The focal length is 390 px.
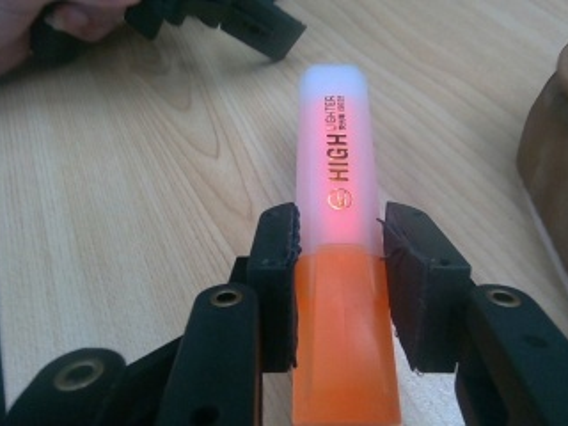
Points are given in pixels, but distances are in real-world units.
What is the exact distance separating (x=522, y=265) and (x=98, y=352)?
0.443 feet

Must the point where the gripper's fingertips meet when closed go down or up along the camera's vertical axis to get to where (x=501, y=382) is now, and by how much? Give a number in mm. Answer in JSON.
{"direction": "down", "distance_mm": 19}

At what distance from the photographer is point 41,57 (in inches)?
9.03

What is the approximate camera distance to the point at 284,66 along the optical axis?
0.706 ft

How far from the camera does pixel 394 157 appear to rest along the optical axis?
0.169 meters

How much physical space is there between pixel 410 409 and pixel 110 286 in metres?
0.114

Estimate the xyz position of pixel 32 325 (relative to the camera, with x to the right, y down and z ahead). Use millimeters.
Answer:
(-91, 41, 145)

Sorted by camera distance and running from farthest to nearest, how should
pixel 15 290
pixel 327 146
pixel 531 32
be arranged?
pixel 531 32, pixel 15 290, pixel 327 146

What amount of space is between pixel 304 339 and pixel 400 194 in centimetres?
9.4

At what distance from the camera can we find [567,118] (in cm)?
12.6

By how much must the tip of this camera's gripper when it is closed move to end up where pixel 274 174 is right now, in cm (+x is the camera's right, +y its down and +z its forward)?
(-2.0, -2.3, 5.9)

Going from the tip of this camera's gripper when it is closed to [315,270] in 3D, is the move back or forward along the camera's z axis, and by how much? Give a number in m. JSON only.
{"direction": "back", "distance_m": 0.023}

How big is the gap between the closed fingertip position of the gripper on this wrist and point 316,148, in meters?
0.027

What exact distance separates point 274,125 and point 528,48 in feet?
0.476

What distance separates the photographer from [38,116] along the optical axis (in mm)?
215

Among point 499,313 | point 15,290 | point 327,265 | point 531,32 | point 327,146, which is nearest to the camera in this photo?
point 499,313

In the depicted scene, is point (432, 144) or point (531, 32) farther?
point (531, 32)

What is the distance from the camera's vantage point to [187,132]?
19.4cm

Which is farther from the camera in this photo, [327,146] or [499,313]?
[327,146]

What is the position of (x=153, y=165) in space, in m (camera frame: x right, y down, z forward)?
(-0.060, -0.022, 0.183)

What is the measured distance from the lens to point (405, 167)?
164 millimetres

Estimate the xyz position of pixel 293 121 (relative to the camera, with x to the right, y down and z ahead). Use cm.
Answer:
(0.5, -4.5, 18.9)

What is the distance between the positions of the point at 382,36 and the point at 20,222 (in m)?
0.208

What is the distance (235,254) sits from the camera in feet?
0.494

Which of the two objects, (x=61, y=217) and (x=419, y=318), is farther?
(x=61, y=217)

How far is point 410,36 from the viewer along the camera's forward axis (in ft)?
0.715

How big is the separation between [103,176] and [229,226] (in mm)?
70
